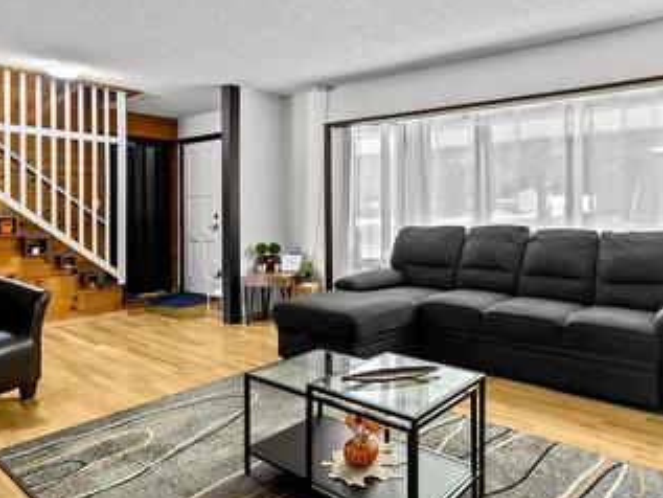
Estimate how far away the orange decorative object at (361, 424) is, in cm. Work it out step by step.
Opposite edges: (344, 419), (381, 432)
Physical size ≈ 15.0 cm
Size in pixels = √((381 − 344)² + (432 − 419)²) = 39 px
Focal length ≈ 520 px
Depth = focal length × physical size ÷ size in pixels = 520 × 15.0 ÷ 39 = 200.0 cm
